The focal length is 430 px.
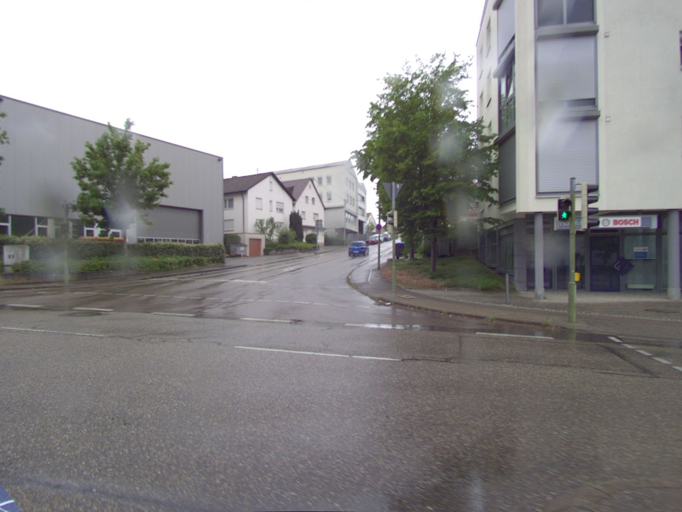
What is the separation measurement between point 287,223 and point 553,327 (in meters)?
52.6

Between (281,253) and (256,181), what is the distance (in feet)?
40.8

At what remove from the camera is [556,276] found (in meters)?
17.6

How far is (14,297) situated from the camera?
16.8 m

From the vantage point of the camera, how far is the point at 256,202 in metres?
54.5

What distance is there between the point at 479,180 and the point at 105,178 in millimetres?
19540

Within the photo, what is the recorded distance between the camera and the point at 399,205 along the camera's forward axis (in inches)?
710

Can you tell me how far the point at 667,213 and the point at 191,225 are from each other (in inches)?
1512

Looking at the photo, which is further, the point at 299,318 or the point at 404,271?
the point at 404,271

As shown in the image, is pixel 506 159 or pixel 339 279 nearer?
pixel 506 159

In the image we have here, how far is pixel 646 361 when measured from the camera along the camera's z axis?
54.4ft

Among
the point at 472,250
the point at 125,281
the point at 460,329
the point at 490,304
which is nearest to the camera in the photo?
the point at 460,329

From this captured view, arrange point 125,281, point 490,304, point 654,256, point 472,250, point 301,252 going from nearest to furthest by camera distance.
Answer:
point 490,304, point 654,256, point 125,281, point 472,250, point 301,252

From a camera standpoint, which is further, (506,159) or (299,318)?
(506,159)

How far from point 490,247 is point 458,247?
17.3ft

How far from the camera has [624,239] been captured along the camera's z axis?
17.0 m

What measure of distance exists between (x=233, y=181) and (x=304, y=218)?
634 inches

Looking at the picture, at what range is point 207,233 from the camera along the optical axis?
44.5 meters

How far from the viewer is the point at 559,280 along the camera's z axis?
17.7 metres

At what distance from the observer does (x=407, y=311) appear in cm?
1386

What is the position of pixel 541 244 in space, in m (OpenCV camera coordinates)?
(8.05, -0.47, 17.82)

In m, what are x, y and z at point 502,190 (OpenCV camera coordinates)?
(7.50, -3.00, 20.52)

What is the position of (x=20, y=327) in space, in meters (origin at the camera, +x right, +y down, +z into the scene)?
(-7.45, 1.62, 9.35)
